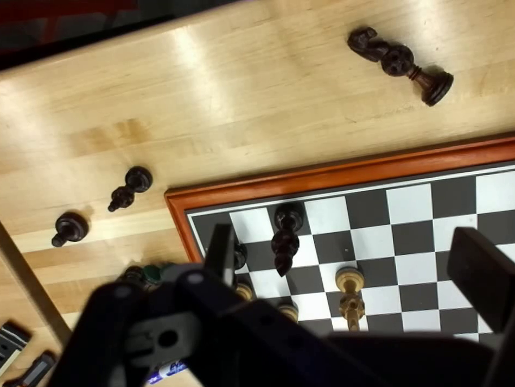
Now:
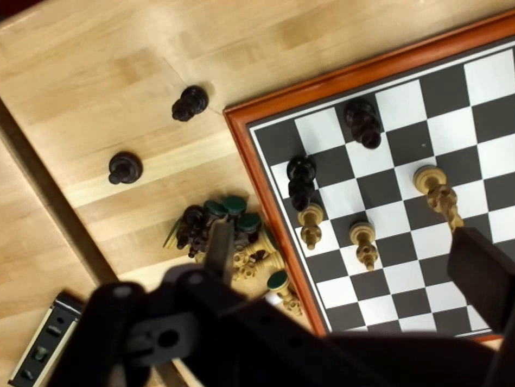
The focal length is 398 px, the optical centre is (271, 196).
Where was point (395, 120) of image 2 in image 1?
[322, 226]
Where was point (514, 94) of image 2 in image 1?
[430, 220]
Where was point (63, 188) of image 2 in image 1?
[12, 235]
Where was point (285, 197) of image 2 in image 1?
hidden
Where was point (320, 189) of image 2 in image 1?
[250, 272]
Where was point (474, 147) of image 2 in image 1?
[392, 257]
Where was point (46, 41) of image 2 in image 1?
[1, 108]
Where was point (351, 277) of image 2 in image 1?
hidden
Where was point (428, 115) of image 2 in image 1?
[352, 226]
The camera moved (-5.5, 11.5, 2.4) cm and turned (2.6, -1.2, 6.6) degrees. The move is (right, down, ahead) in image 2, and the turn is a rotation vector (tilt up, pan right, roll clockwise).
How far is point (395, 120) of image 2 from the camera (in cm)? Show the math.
Same point in image 1: (322, 226)
Lens distortion: small
With the camera's turn undone = (322, 226) rotated by (-2.6, 1.2, -6.6) degrees = (335, 238)
Disparity in y = 238 - 120 = 118 px
Pixels from centre = 238 - 196 = 42 px
Depth = (focal length × move down - pixels from centre × move ahead) / disparity = (398 × 11.5 - 42 × 2.4) / 118 = (4577 - 100.8) / 118 = 4476.2 / 118 = 37.9 cm
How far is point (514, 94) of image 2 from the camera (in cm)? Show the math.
Same point in image 1: (430, 220)
Lens distortion: small
With the camera's turn undone = (430, 220) rotated by (-2.6, 1.2, -6.6) degrees = (443, 219)
Disparity in y = 219 - 94 = 125 px
Pixels from centre = 219 - 196 = 23 px
Depth = (focal length × move down - pixels from centre × move ahead) / disparity = (398 × 11.5 - 23 × 2.4) / 125 = (4577 - 55.2) / 125 = 4521.8 / 125 = 36.2 cm
